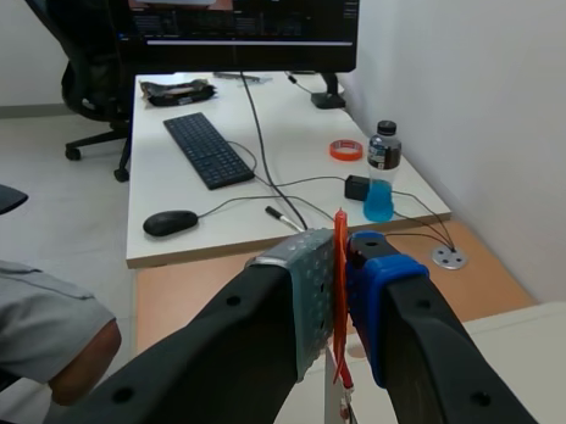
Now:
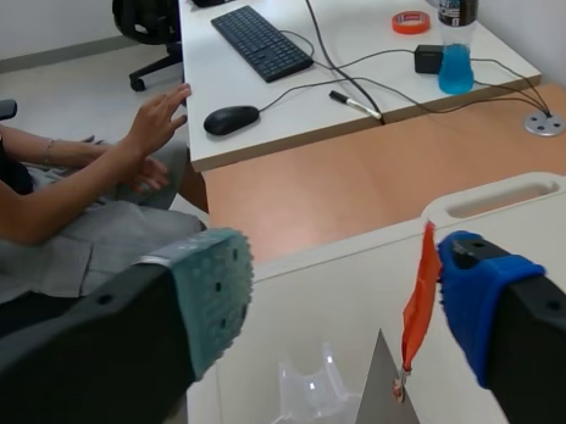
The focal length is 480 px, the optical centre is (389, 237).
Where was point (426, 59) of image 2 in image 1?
[355, 187]
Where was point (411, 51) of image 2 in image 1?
[343, 179]
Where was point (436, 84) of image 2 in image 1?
[361, 211]
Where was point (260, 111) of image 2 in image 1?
[199, 217]
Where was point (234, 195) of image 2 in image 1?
[164, 297]
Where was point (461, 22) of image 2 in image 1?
[386, 166]
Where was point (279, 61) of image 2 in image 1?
[223, 171]
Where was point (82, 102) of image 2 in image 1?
[8, 164]
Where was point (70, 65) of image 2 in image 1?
[2, 124]
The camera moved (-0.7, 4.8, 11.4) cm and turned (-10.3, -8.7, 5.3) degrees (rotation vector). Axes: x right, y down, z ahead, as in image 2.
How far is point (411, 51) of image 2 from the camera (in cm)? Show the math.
Same point in image 1: (343, 179)
Lens distortion: small
With the camera's turn undone = (343, 179) rotated by (10.3, 8.7, -5.3) degrees = (406, 90)
Shift in y = 90 − 51 = 39 px
Pixels from centre = 90 − 237 = -147 px
Depth = (focal length × move down − pixels from centre × move ahead) ÷ shift = (480 × 4.8 − (-147) × 11.4) ÷ 39 = (2304 − (-1675.8)) ÷ 39 = 3979.8 ÷ 39 = 102.0 cm
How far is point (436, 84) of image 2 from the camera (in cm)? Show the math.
Same point in image 1: (361, 211)
Lens distortion: small
With the camera's turn undone = (361, 211) rotated by (10.3, 8.7, -5.3) degrees = (428, 122)
Shift in y = 122 − 84 = 38 px
Pixels from centre = 122 − 237 = -115 px
Depth = (focal length × move down − pixels from centre × move ahead) ÷ shift = (480 × 4.8 − (-115) × 11.4) ÷ 38 = (2304 − (-1311)) ÷ 38 = 3615 ÷ 38 = 95.1 cm
